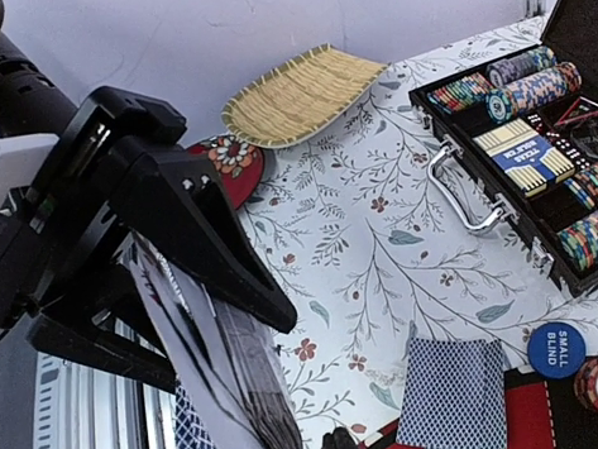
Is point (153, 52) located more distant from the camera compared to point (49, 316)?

yes

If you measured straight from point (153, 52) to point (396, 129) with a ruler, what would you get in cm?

35 cm or so.

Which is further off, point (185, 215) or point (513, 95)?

Point (513, 95) is more distant.

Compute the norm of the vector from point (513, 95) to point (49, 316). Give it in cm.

It comes to 46 cm.

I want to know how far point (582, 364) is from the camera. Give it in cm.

Its depth is about 27 cm.

